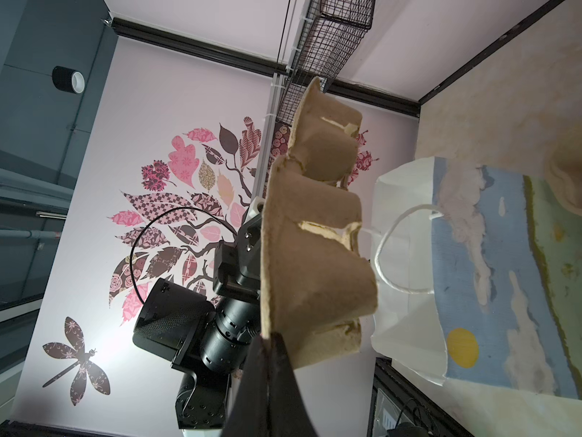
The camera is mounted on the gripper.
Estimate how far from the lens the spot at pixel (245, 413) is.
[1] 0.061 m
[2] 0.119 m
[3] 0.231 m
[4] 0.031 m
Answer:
[1] 0.061 m
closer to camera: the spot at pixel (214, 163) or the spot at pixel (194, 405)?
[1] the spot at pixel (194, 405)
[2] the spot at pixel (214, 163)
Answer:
[1] the spot at pixel (194, 405)
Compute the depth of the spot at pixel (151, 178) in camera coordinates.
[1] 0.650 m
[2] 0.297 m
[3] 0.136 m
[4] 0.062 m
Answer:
[1] 0.650 m
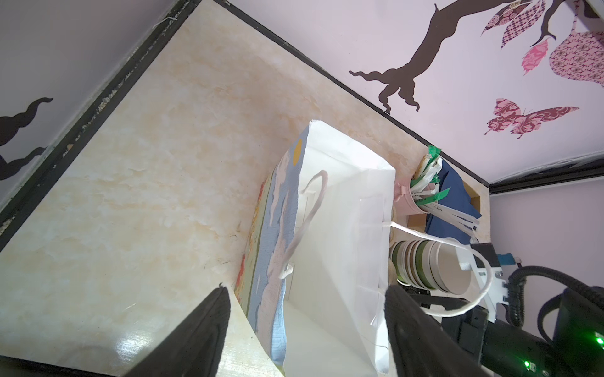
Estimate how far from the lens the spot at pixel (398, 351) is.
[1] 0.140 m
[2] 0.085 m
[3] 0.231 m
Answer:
[2] 0.085 m
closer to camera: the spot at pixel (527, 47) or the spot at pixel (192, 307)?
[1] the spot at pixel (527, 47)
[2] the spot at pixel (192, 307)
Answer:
[2] the spot at pixel (192, 307)
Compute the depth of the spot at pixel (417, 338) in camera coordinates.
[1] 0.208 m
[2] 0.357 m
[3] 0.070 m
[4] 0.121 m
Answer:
[3] 0.070 m
